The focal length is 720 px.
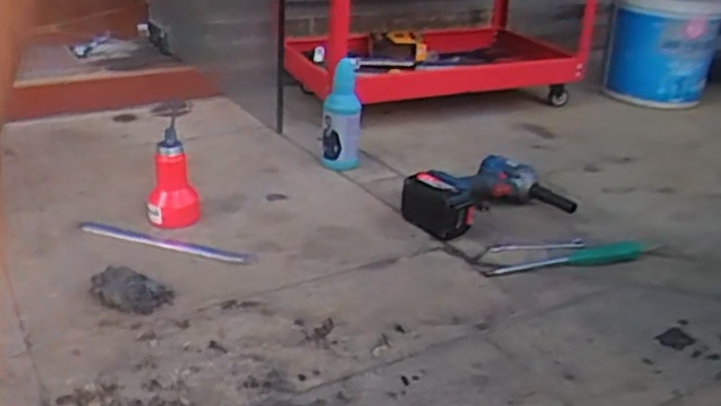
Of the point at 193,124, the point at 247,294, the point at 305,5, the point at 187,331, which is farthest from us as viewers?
the point at 305,5

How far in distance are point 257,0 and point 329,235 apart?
0.664 m

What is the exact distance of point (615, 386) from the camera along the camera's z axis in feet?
2.533

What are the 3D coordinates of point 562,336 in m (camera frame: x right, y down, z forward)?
(0.239, 0.157, 0.853)

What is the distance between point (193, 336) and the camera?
0.866m

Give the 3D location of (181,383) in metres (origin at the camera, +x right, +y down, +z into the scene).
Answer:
(-0.195, 0.197, 0.788)

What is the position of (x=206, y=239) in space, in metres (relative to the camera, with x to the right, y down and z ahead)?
(-0.228, 0.055, 1.073)

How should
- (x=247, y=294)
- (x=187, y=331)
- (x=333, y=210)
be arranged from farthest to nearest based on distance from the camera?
(x=333, y=210)
(x=247, y=294)
(x=187, y=331)

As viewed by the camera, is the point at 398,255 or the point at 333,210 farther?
the point at 333,210

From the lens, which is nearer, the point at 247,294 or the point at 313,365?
the point at 313,365

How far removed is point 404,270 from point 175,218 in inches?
14.00

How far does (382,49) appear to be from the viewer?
1.738 metres

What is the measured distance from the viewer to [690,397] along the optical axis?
0.738 m

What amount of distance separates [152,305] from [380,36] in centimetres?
103.3

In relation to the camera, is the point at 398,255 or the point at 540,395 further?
the point at 398,255

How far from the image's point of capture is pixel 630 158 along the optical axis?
3.924ft

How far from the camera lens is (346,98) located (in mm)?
1268

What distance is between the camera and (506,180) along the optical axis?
1141 mm

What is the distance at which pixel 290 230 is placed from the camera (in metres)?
1.126

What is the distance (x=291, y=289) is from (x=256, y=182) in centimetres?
31.3

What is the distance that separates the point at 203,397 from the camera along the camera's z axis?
769 mm

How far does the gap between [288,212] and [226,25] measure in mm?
580

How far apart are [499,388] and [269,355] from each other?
26.4cm
